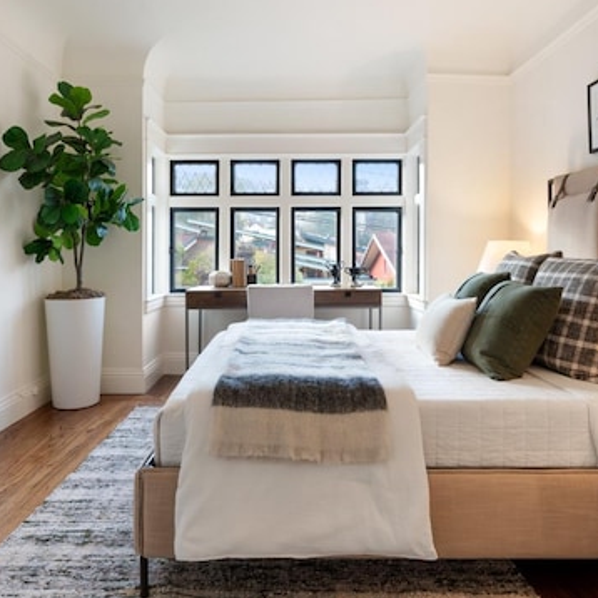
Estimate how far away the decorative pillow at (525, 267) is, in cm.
250.4
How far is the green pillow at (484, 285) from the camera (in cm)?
235.4
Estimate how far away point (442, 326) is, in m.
2.092
